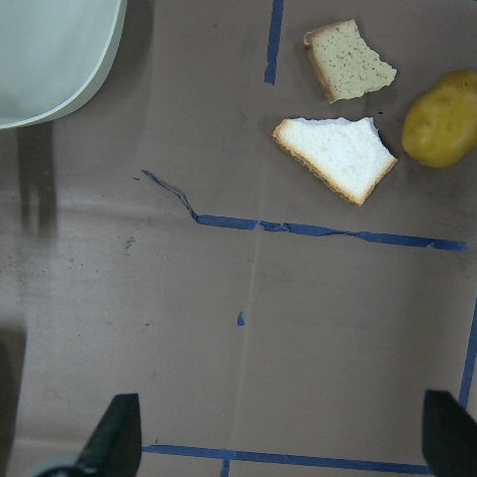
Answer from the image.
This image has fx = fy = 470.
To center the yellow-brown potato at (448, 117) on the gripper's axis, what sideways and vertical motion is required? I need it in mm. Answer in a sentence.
Getting the TCP in line with the yellow-brown potato at (448, 117) takes 163 mm right and 133 mm up.
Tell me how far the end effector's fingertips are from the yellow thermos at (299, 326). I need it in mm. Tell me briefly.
I can't see the yellow thermos here.
